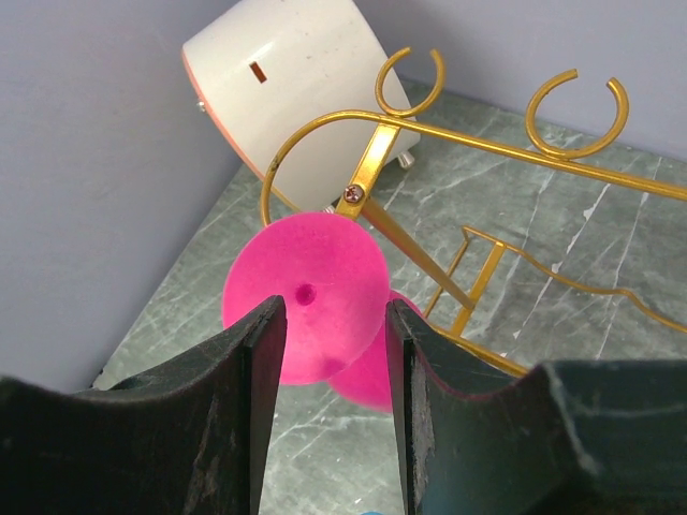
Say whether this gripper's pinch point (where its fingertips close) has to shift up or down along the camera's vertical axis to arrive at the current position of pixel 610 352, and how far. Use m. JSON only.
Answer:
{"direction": "down", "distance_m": 0.080}

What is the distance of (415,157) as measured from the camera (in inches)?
22.79

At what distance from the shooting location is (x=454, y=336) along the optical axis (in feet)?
1.404

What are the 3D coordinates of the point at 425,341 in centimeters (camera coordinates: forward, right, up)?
(10.0, 1.7, -2.1)

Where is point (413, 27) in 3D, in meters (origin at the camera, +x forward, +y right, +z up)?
(0.518, 0.077, 0.281)

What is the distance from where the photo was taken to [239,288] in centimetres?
18.5

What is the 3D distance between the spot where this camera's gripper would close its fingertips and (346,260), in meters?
0.037

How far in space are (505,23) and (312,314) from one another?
0.401 m

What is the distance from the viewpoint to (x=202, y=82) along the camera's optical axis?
40.3cm

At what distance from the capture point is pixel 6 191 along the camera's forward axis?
51.0cm

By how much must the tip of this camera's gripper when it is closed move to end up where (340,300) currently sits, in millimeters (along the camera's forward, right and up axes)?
(28, -1, -3)

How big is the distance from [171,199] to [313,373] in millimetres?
602

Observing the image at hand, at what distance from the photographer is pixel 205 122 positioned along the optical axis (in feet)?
2.185

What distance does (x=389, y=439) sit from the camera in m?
0.470

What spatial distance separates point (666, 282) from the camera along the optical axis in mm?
414

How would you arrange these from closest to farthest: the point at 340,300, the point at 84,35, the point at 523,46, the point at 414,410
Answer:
1. the point at 414,410
2. the point at 340,300
3. the point at 523,46
4. the point at 84,35

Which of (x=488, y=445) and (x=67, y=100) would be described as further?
(x=67, y=100)

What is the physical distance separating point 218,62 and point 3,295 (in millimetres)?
442

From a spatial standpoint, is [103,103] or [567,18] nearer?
[567,18]

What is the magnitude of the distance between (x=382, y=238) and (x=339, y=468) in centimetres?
28.2

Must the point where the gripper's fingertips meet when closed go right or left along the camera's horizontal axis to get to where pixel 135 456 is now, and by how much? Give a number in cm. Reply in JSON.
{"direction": "left", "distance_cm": 2.5}

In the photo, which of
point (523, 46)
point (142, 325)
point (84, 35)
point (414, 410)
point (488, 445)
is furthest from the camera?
point (142, 325)

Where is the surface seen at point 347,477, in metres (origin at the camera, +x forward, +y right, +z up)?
(0.474, -0.005, -0.253)

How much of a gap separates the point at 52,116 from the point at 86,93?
0.161 feet

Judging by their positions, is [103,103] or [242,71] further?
[103,103]

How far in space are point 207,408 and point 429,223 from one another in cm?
48.2

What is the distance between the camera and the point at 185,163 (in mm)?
672
